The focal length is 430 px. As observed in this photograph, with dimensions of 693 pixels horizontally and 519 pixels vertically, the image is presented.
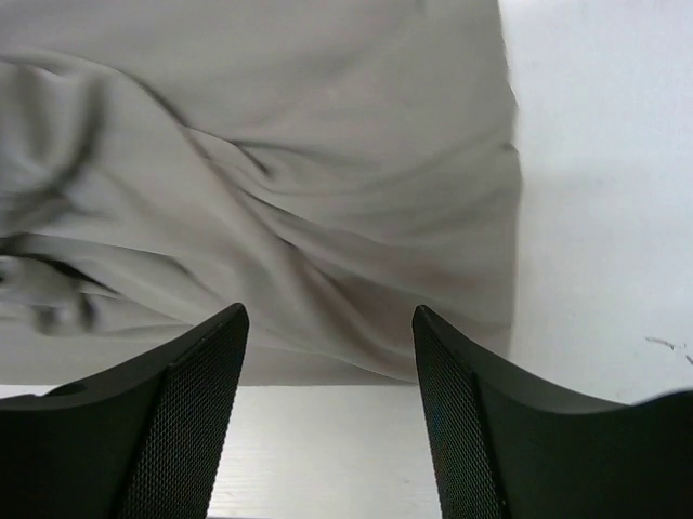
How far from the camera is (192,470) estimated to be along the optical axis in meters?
0.10

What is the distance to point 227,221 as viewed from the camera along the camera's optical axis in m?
0.23

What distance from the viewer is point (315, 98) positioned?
0.675 ft

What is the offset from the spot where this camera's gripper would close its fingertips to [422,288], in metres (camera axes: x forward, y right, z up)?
(0.078, 0.047, 0.005)

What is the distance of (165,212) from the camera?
233mm

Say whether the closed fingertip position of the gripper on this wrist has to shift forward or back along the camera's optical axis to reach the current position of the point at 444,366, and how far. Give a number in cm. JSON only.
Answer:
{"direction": "back", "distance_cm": 4.5}

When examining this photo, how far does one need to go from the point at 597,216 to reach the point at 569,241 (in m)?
0.02

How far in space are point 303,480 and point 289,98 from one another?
0.25 metres

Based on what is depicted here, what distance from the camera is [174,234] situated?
23.6 centimetres

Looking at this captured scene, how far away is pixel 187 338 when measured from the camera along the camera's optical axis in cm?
10.9

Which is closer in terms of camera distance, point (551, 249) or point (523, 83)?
point (523, 83)

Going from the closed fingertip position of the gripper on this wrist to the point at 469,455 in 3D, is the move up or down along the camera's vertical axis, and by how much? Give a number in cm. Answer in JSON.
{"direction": "down", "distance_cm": 2.1}

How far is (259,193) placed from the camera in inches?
8.78

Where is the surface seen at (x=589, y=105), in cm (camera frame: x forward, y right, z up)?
(19.1, 11.0, 7.3)

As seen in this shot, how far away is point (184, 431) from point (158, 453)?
13mm

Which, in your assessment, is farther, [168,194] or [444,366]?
[168,194]

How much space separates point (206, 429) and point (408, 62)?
174 mm

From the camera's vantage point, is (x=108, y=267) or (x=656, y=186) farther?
(x=108, y=267)

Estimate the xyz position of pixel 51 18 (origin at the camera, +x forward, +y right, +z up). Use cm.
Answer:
(21.0, -14.7, 12.4)

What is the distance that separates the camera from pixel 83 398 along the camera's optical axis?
0.226 feet

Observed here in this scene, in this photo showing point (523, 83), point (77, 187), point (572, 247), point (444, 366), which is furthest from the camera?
point (77, 187)

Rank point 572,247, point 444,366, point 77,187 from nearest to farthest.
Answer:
point 444,366
point 572,247
point 77,187

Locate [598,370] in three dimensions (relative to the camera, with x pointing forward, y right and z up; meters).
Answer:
(0.237, 0.142, -0.059)

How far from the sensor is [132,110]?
8.66 inches

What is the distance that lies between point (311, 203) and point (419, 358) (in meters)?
0.11

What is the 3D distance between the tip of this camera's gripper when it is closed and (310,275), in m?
0.09

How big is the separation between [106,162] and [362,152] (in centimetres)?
14.1
